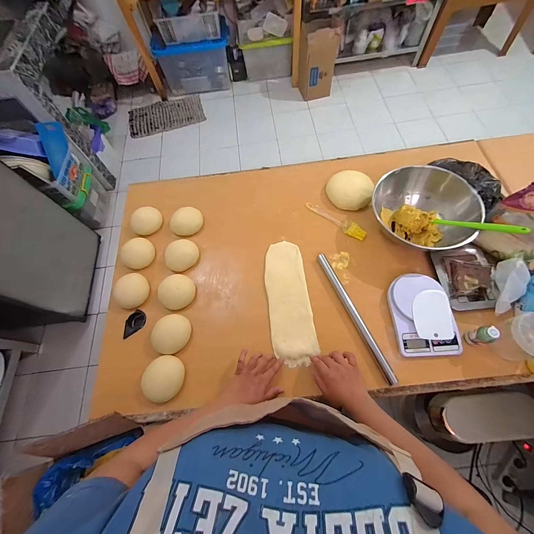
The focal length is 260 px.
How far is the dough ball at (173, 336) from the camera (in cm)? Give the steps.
Opposite edges: (150, 334), (191, 334)
Actual span across the line of sight ≈ 10.6 cm
Span in the image = 191 - 150 = 41 px
Distance = focal length · actual span / span in the image = 260 · 10.6 / 41 = 67.2 cm
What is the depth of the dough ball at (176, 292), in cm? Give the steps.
Opposite edges: (157, 292), (196, 292)
Actual span across the line of sight ≈ 10.5 cm
Span in the image = 196 - 157 = 39 px
Distance = focal length · actual span / span in the image = 260 · 10.5 / 39 = 70.0 cm
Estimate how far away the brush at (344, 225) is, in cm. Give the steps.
Opposite edges: (305, 205), (366, 235)
Actual span across the line of sight ≈ 20.5 cm
Span in the image = √((366 - 305)² + (235 - 205)²) = 68 px
Distance = focal length · actual span / span in the image = 260 · 20.5 / 68 = 78.4 cm
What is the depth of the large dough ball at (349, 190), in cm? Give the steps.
Opposite edges: (325, 190), (373, 190)
Actual span across the line of sight ≈ 15.1 cm
Span in the image = 373 - 325 = 48 px
Distance = focal length · actual span / span in the image = 260 · 15.1 / 48 = 81.8 cm
